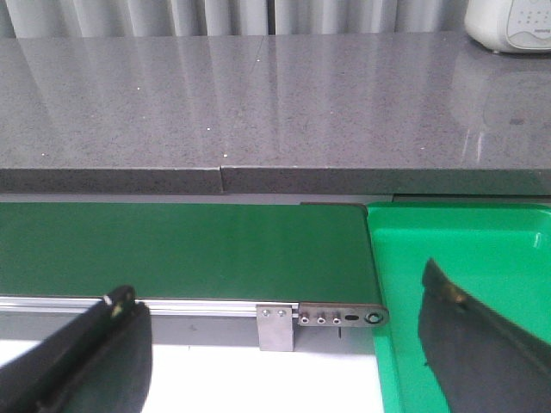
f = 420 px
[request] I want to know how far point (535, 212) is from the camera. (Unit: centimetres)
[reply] 54.1 centimetres.
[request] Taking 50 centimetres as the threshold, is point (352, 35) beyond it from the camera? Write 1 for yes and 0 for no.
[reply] 1
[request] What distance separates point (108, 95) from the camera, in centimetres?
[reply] 75.2 centimetres.
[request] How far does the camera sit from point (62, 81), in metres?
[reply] 0.825 metres.
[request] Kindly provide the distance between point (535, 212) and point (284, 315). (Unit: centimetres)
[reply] 36.6 centimetres.
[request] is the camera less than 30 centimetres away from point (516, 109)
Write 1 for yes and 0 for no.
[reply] 0
